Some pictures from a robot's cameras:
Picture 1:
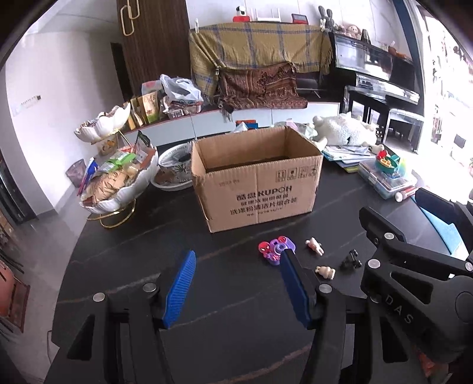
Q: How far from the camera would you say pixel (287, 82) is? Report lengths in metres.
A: 1.329 m
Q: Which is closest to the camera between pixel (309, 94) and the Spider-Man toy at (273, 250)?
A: The Spider-Man toy at (273, 250)
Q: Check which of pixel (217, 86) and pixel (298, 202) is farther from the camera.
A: Pixel (217, 86)
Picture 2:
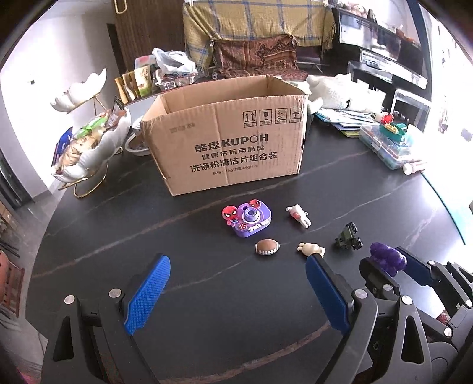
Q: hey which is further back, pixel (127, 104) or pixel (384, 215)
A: Pixel (127, 104)
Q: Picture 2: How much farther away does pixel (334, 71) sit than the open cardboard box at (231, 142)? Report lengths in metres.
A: 0.884 m
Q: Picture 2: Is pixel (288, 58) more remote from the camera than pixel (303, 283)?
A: Yep
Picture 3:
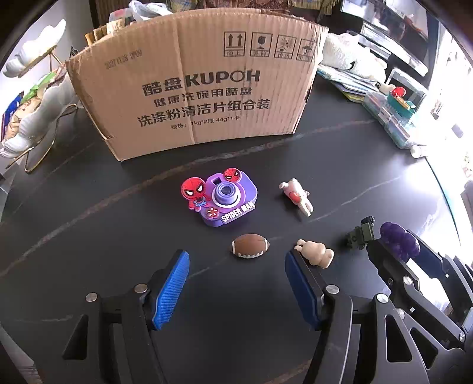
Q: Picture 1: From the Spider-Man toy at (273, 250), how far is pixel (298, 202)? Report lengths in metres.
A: 0.114 m
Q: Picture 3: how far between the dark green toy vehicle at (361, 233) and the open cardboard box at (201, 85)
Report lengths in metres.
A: 0.195 m
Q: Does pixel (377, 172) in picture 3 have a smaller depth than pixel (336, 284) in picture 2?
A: Nope
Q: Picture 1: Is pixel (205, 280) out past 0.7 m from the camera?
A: Nope
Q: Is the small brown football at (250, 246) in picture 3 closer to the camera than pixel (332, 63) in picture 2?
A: Yep
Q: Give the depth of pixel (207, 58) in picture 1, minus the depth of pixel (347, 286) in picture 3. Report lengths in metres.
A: 0.984 m
